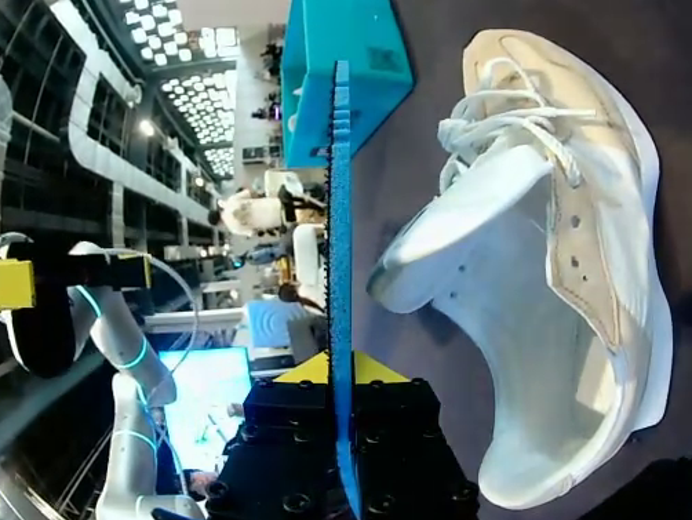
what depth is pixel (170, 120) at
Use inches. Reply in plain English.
Seen from the camera, pixel (170, 120) lies at a depth of 266.2 in.

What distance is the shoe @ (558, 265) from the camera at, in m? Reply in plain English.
The shoe @ (558, 265) lies at roughly 0.073 m from the camera.

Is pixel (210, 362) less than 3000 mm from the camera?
yep

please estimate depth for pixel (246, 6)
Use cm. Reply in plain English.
Along the camera's viewing axis, pixel (246, 6) is 373.5 cm out.

